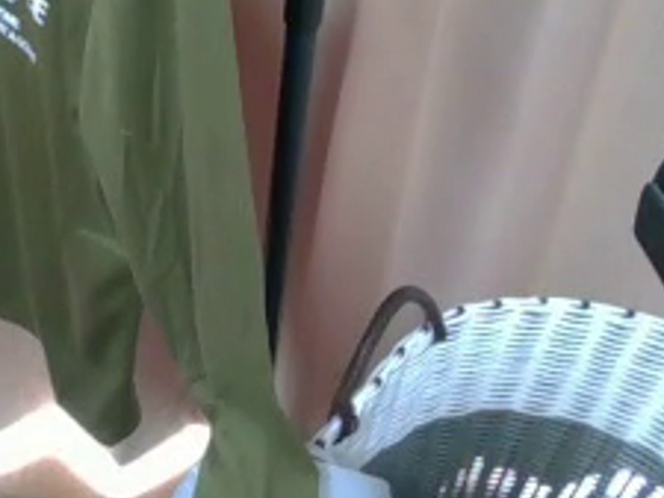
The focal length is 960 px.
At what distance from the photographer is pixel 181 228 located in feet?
1.664

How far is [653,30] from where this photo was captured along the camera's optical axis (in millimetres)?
891

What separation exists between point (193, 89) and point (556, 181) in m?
0.624

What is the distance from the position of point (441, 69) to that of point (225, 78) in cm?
46.0

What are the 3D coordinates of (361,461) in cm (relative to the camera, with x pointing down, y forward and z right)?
(17.6, 81.0, 2.3)

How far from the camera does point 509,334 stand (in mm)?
838

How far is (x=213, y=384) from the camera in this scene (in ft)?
1.815

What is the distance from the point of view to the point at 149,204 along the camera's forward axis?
51.1 centimetres

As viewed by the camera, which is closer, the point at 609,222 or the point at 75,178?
the point at 75,178

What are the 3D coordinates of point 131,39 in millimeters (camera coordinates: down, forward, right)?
(-102, 461, -97)

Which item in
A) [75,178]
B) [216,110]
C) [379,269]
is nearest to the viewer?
[216,110]

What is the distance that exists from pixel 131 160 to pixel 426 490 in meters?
0.547

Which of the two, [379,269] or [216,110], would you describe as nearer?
[216,110]

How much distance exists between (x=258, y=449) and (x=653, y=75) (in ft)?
1.846

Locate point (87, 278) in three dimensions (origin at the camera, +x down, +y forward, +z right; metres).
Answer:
(0.020, 0.639, -0.165)

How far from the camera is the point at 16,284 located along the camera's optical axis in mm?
785

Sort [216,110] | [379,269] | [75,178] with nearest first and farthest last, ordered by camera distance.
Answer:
[216,110], [75,178], [379,269]

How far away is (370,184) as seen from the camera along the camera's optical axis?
3.088 feet

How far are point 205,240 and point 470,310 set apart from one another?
373 mm

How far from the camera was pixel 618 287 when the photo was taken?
1.005 meters

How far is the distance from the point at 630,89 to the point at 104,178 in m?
0.591

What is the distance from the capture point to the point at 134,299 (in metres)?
0.642
